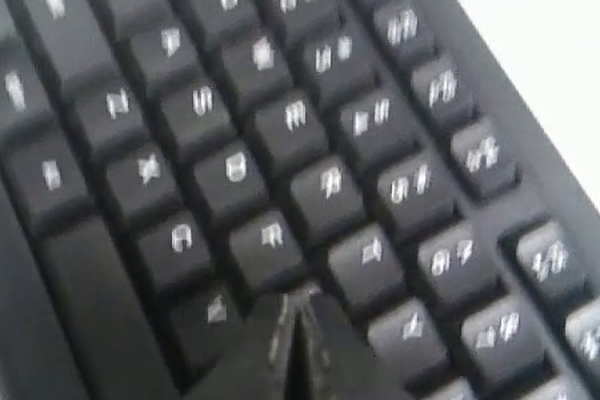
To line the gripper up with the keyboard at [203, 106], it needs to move 2.2 centimetres left.
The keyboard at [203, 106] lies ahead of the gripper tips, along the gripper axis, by 6.0 centimetres.
